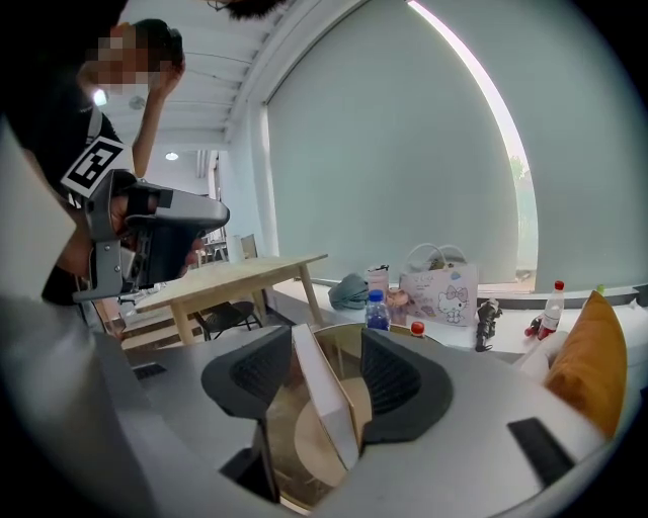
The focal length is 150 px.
Of the surface at (193, 309) and the surface at (386, 157), the one in front from the camera's view is the surface at (193, 309).
When the surface at (443, 158) and the surface at (278, 191) are compared by camera distance, the farther is the surface at (278, 191).
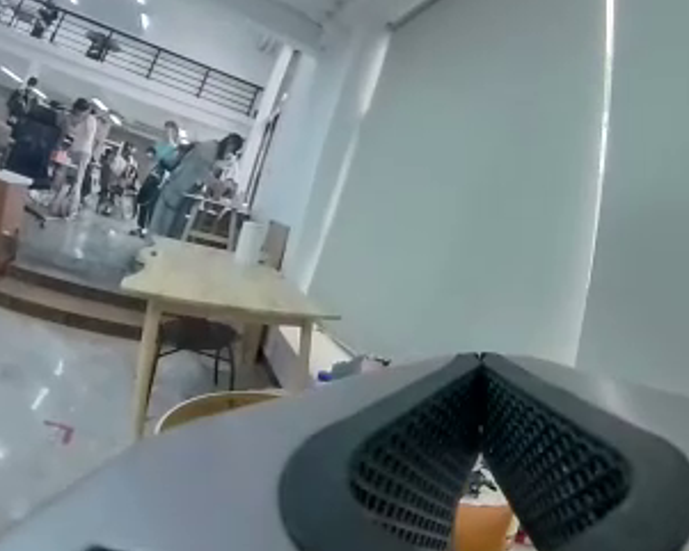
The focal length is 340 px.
Of the surface at (557, 227) and the surface at (323, 232), the one in front from the camera's view is the surface at (557, 227).
When the surface at (239, 21) and the surface at (470, 259) are compared by camera distance, the farther is the surface at (239, 21).
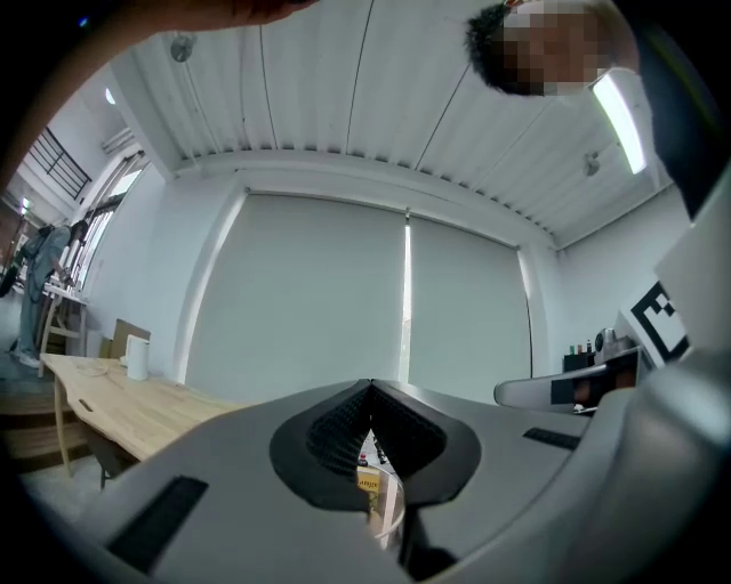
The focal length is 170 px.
Of the surface at (221, 274) and the surface at (242, 386), the one in front from the camera's view is the surface at (242, 386).
When the surface at (219, 349) and the surface at (339, 205) are compared by camera distance, the farther is the surface at (339, 205).
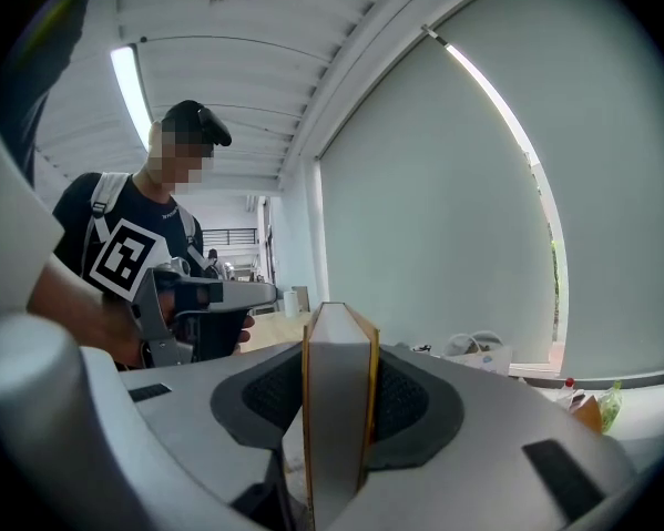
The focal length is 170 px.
Of the surface at (282, 201) and the surface at (211, 241), the one in front from the camera's view is the surface at (282, 201).
